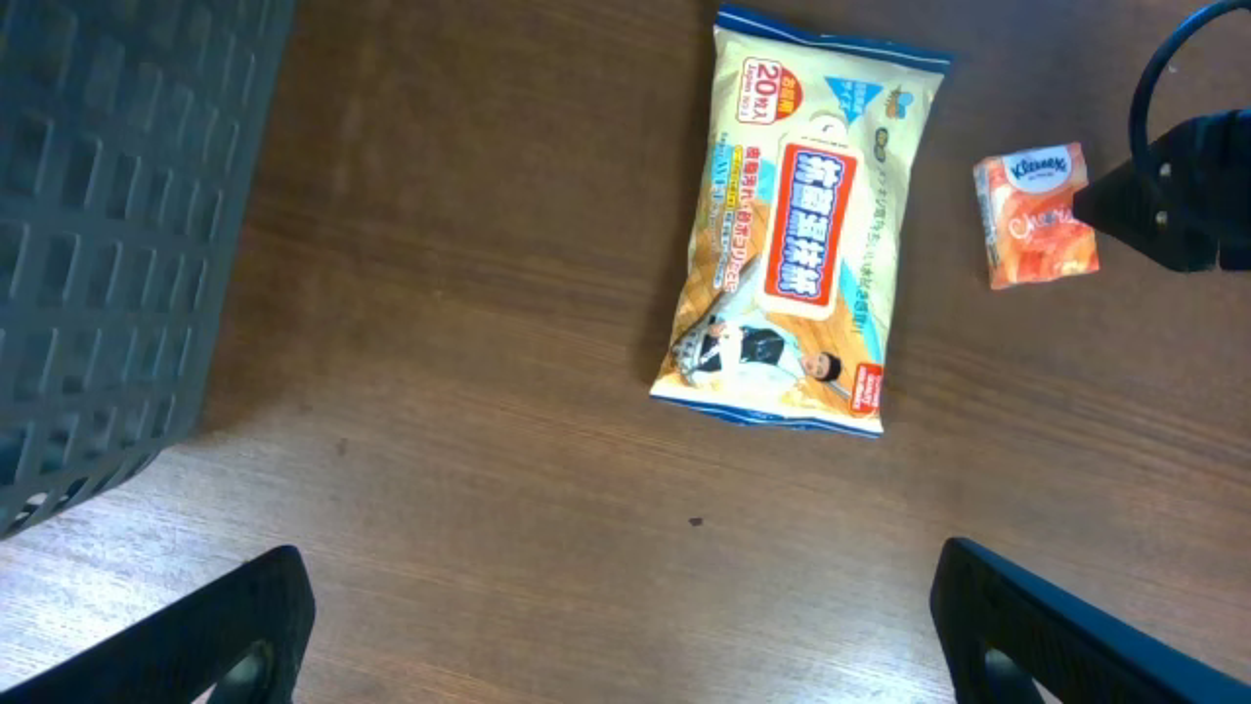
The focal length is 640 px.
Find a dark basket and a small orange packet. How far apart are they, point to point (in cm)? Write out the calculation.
Dark basket: at (137, 77), depth ≈ 24.5 cm
Small orange packet: at (1040, 243), depth ≈ 35.8 cm
Gap across the image ≈ 42.9 cm
Depth gap = 35.8 - 24.5 = 11.3 cm
Distance = √(gap across the image² + depth gap²) = √(42.9² + 11.3²) = 44.4 cm
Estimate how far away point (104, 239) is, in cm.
25.0
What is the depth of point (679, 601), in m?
0.384
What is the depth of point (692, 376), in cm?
35.2
